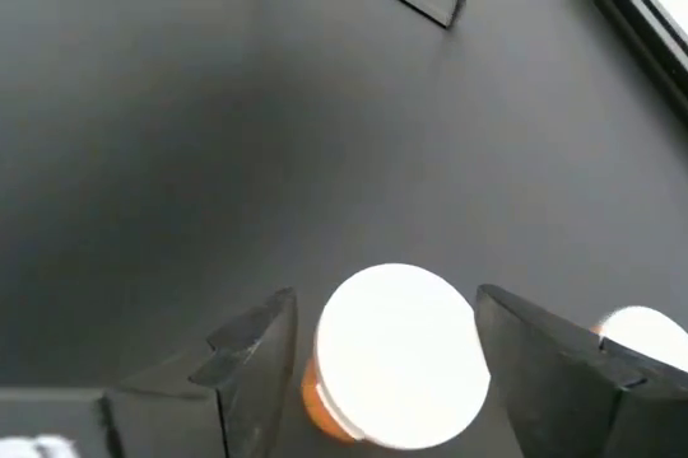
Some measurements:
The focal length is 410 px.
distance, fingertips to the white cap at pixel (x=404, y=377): 1.9 cm
